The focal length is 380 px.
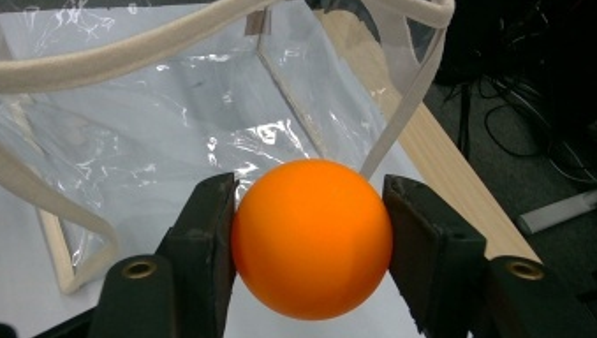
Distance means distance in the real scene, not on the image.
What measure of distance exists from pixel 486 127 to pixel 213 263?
1671 millimetres

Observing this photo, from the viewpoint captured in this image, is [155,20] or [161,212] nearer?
[161,212]

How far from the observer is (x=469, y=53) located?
1551mm

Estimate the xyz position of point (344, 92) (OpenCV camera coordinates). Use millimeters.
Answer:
(51, -86, 441)

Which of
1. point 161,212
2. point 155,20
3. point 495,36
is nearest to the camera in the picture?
point 161,212

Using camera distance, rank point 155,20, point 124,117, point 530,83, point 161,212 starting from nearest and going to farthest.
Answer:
point 161,212 < point 124,117 < point 155,20 < point 530,83

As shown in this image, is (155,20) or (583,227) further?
(583,227)

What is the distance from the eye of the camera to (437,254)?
7.2cm

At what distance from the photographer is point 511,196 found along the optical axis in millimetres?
1385

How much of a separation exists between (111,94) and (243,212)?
310 millimetres

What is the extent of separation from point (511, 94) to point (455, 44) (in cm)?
41.3

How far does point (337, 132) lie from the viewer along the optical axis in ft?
1.321

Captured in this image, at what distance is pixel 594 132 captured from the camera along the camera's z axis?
5.499 ft

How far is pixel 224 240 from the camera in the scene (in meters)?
0.082

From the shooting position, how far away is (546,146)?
156.5 centimetres

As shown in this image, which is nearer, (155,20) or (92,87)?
(92,87)

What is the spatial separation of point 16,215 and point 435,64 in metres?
0.295

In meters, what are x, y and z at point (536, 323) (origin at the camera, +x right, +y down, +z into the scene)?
(0.034, 0.022, 0.056)

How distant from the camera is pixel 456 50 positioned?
1.524 meters

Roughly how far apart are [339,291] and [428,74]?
0.530 ft

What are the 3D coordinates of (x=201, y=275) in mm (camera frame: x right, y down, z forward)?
(-18, 20, 70)

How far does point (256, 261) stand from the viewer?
85 millimetres

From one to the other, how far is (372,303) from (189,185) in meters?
0.180
